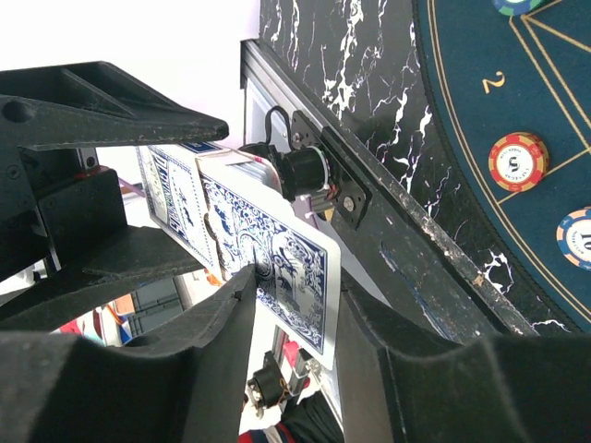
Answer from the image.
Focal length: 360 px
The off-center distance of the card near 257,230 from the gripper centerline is 1.2cm to the left.
